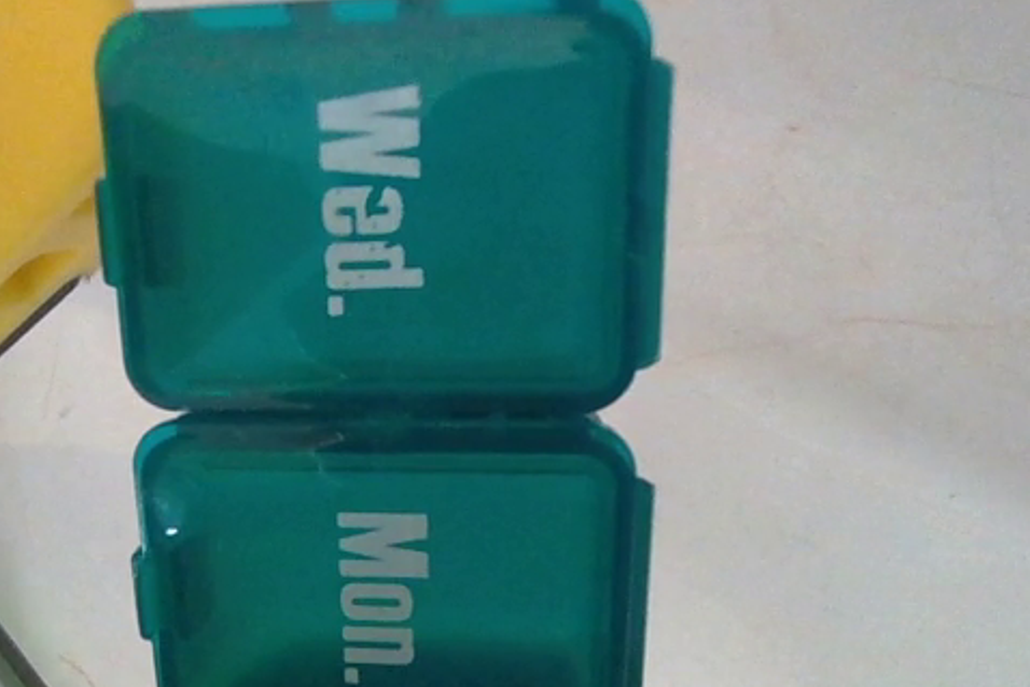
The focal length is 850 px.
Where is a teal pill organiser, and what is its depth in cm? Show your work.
Position in the image: (373, 201)
Endpoints: (100, 210), (664, 197)
Span in pixels = √((664 − 100)² + (210 − 197)²) = 564 px
Actual span ≈ 4.1 cm
Distance = focal length × actual span ÷ span in pixels = 850 × 4.1 ÷ 564 = 6.2 cm
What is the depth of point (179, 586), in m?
0.069
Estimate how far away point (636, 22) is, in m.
0.056
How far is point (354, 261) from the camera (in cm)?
6.1
